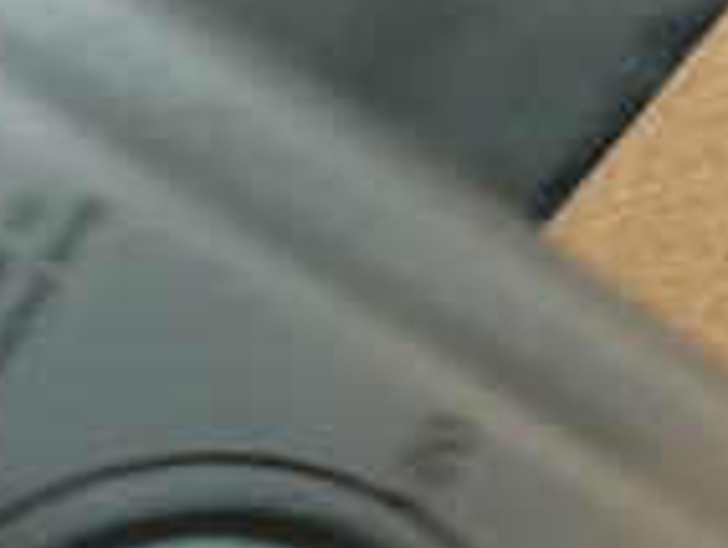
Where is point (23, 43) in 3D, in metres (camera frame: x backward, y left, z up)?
(-0.079, 0.017, 0.012)

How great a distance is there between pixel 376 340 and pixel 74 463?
0.057ft

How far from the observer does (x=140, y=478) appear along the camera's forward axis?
8.2 cm

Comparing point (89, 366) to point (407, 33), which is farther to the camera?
point (407, 33)

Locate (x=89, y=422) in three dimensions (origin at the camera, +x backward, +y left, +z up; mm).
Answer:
(-81, 14, -8)

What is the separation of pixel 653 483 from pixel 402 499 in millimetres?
15

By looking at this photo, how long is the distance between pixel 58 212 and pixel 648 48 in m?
0.291

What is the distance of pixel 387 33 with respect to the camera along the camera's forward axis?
35.3 cm

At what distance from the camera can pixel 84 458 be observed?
81 millimetres

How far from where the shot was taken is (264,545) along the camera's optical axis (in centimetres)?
8.4

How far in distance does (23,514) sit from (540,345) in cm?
3.0

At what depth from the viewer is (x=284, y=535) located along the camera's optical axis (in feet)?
0.277

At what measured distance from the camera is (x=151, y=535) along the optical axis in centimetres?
8.2

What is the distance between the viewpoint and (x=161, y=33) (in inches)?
3.19

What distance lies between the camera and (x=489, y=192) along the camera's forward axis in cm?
36.7

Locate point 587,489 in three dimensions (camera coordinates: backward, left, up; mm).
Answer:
(-89, -13, -12)

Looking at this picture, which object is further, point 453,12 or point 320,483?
point 453,12

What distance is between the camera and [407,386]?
0.085m

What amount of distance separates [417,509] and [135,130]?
0.026 metres

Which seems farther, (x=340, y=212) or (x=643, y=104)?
(x=643, y=104)
